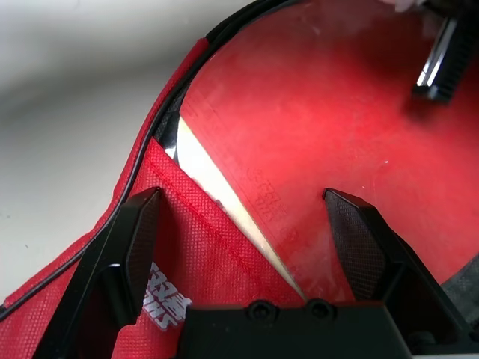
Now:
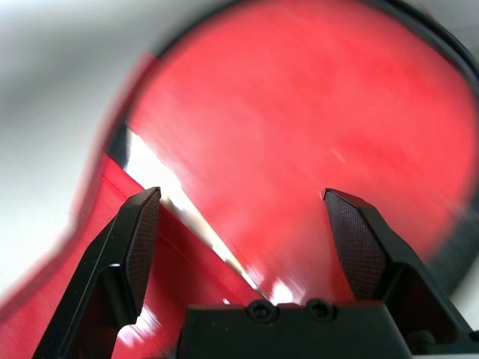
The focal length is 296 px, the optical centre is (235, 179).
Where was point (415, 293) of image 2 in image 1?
on the gripper
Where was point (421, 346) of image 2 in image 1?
on the gripper
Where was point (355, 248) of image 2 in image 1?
on the gripper
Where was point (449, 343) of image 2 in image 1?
on the gripper
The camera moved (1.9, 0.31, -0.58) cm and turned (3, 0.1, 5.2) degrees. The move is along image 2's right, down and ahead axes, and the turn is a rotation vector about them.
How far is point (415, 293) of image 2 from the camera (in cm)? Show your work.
Match in image 1: it moves with the camera, so can't triangulate
Depth ≈ 7.8 cm
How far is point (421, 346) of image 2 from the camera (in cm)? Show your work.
Match in image 1: it moves with the camera, so can't triangulate
Depth ≈ 6.3 cm
